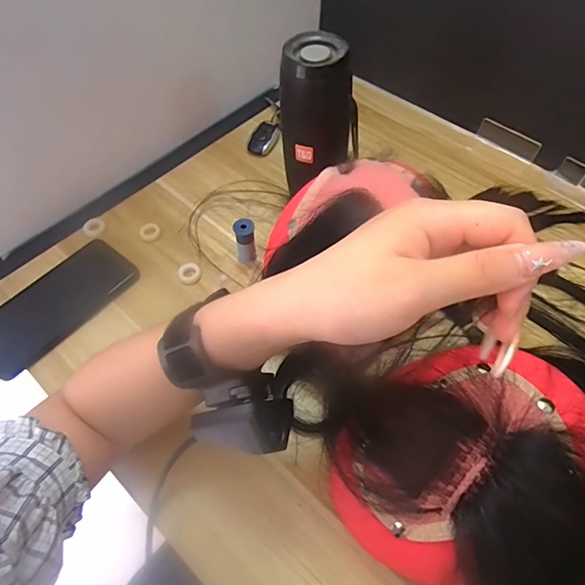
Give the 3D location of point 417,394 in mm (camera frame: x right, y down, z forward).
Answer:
(84, 69, 282)

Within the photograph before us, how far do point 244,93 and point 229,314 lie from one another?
52.6 centimetres

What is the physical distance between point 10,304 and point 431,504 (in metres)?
0.433

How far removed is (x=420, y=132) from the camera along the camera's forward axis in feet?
1.966

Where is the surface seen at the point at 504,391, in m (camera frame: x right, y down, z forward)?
(0.133, 0.062, 0.263)

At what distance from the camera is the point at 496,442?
0.248m

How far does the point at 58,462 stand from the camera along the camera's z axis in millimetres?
264

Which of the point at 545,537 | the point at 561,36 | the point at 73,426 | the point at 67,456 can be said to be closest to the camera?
the point at 545,537

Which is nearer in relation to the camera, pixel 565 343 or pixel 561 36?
pixel 565 343

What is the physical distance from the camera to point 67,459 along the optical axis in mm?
269

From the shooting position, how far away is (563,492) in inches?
9.47

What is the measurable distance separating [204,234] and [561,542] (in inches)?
16.41

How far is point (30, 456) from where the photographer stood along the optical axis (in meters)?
0.257

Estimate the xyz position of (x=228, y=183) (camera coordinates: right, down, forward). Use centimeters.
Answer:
(-8.3, -14.0, 54.0)

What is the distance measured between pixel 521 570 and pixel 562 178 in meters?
0.475

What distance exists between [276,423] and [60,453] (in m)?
0.143

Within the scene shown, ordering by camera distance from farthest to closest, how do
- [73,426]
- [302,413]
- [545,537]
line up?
[302,413]
[73,426]
[545,537]

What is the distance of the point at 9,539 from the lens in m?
0.210

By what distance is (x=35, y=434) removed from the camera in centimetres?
26.6

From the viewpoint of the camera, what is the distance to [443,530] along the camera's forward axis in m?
0.246

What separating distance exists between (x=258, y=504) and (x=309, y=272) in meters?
0.233

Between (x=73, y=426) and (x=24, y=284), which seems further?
(x=24, y=284)

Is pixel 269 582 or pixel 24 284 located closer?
pixel 269 582
